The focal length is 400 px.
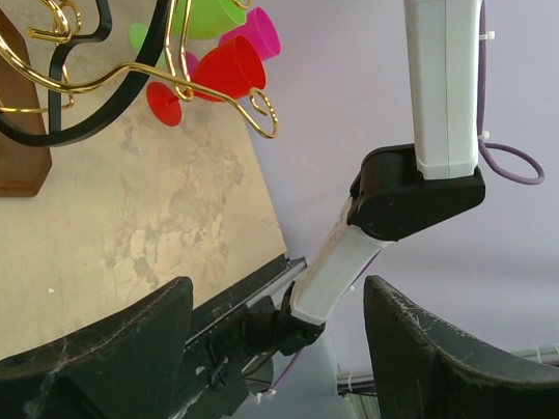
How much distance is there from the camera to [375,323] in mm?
122

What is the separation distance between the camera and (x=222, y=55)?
1.868ft

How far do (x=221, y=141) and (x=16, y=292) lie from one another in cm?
46.3

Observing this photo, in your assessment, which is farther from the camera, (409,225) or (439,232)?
(439,232)

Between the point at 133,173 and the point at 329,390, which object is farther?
the point at 329,390

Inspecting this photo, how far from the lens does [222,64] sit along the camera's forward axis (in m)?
0.569

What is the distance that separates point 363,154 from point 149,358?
2.514ft

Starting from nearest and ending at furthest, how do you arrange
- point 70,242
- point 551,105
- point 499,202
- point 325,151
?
1. point 70,242
2. point 551,105
3. point 499,202
4. point 325,151

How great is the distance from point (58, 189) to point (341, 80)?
1.875 ft

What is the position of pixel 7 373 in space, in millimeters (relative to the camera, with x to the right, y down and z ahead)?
(-42, 25, 63)

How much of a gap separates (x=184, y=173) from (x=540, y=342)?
730 mm

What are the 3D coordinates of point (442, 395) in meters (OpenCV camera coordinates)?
(0.028, 0.032, 0.067)

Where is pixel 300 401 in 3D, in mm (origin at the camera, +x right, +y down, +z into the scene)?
(39, 363, 749)

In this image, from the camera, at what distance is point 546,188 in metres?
0.691

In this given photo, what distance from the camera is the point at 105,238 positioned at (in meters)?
0.492

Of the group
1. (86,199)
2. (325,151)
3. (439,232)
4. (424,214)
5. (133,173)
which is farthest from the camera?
(325,151)

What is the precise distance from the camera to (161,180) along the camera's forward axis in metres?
0.603

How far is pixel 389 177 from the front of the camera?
399mm

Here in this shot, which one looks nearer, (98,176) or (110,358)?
(110,358)

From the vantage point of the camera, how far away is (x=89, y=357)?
76mm

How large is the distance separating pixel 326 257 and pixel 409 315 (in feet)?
1.260

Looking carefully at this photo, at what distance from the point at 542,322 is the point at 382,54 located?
59.8 cm

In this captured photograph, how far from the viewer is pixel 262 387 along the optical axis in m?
0.657
